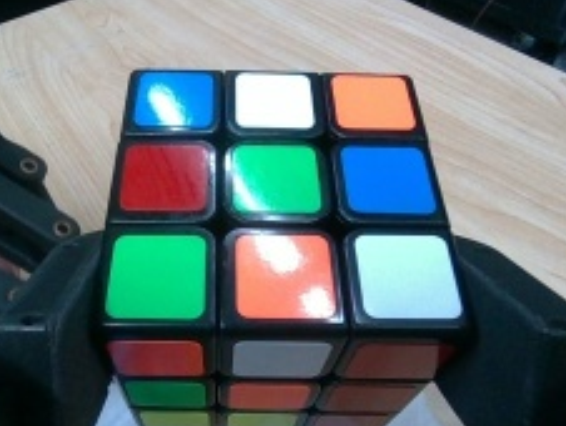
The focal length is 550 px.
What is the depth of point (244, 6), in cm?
42.1
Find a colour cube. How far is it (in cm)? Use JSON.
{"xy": [286, 311], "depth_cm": 7.1}
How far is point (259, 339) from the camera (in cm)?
7.1
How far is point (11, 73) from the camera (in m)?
0.378
